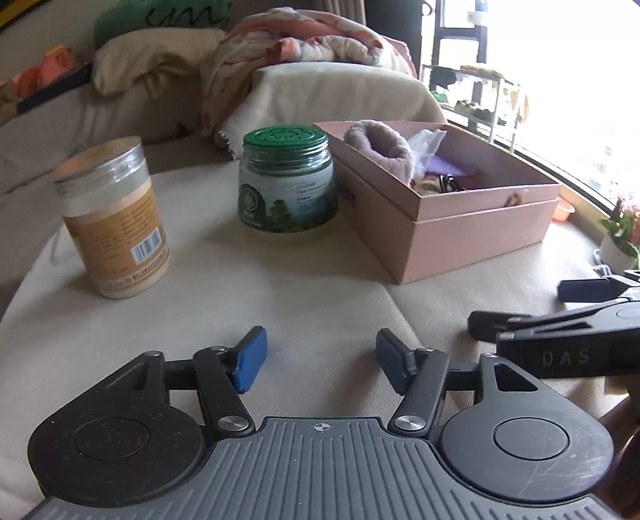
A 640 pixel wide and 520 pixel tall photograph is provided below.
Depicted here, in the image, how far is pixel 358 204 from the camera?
0.24 m

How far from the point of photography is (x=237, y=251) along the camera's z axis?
0.768 feet

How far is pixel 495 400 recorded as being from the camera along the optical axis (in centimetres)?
6.5

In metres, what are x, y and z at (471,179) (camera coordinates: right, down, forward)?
(0.173, -0.098, 0.308)

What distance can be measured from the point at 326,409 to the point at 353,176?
176 millimetres

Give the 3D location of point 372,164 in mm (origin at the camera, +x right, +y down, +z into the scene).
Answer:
(37, -73, 209)

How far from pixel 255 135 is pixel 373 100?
0.24 metres

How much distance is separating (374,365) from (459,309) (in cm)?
7.6

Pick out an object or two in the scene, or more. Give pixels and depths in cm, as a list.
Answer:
- cloth-covered table [280,288]: 20.3 cm
- sofa [340,92]: 36.3 cm
- pink box [472,228]: 19.8 cm
- tan canister [114,220]: 15.9 cm
- green-lidded jar [286,180]: 20.6 cm
- white cloth [428,140]: 32.3 cm

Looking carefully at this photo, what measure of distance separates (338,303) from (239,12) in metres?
1.09

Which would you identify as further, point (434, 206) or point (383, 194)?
point (383, 194)

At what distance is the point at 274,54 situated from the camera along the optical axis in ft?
1.51

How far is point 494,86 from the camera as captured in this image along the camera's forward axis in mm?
1654

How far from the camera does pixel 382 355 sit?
0.420 feet

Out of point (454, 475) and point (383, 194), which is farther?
point (383, 194)

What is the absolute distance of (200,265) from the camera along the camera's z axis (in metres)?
0.22

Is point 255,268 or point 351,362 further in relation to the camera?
point 255,268

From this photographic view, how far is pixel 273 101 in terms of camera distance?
1.138ft
